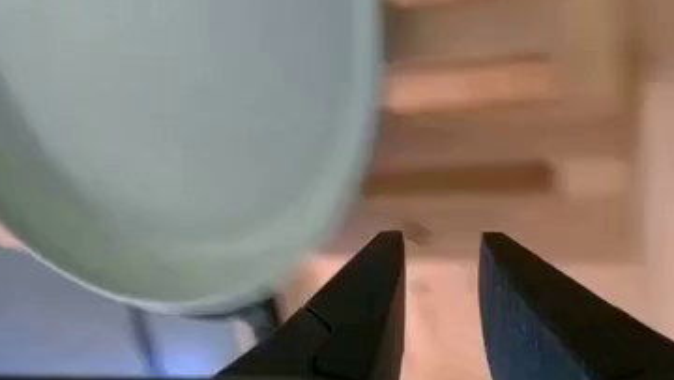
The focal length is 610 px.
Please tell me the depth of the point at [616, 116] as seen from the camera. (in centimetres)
28.8
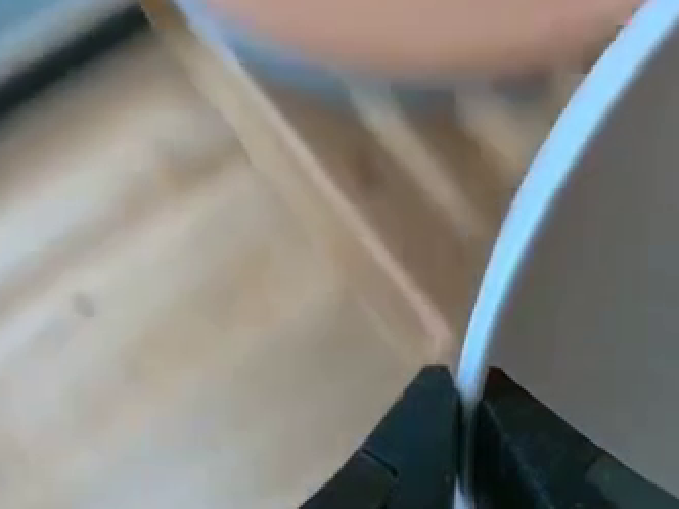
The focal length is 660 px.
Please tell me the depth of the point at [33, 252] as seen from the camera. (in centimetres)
37.7
